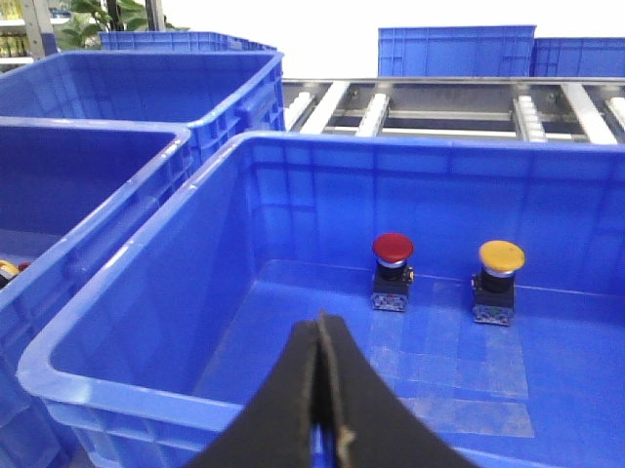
Query: With x increasing toward the image's left edge, which of the red button at x=394, y=248 or the yellow button at x=500, y=255 has the smaller x?
Result: the yellow button
Query: If the photo were cut along a vertical line running between the red button at x=394, y=248 and the yellow button at x=500, y=255, which piece would hold the yellow button at x=500, y=255, the right or left one?
Result: right
